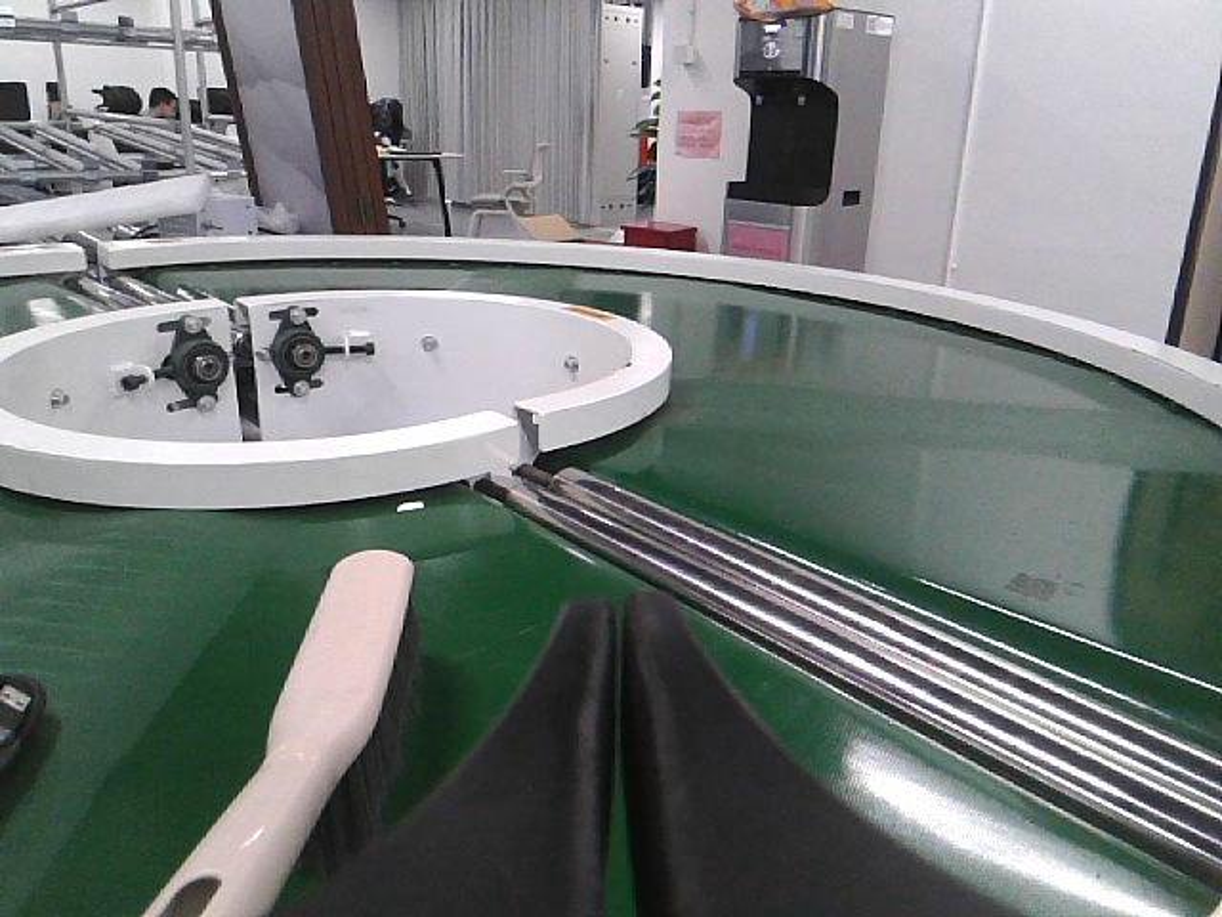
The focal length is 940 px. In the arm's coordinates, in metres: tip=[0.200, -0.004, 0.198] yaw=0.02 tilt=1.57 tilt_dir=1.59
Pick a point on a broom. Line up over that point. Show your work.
Broom: pixel (337, 671)
Going straight down, the gripper lands: below the picture
Gap right in the picture ≈ -0.092 m
Gap up in the picture ≈ 0.193 m
Picture right, in the arm's axes = (cos(yaw), sin(yaw)) = (cos(0.02), sin(0.02)) = (1.000, 0.020)
Picture up, in the arm's axes = (-sin(yaw), cos(yaw)) = (-0.020, 1.000)
Move = gap right × picture right + gap up × picture up = -0.092 × (1.000, 0.020) + 0.193 × (-0.020, 1.000) = (-0.096, 0.191) m
New position = tip + move = (0.200, -0.004) + (-0.096, 0.191) = (0.104, 0.187) m
Length of the move = √((-0.096)² + 0.191²) = 0.214 m
Lined up to begin with (within 0.02 m)? 0.214 ≥ 0.02, so no
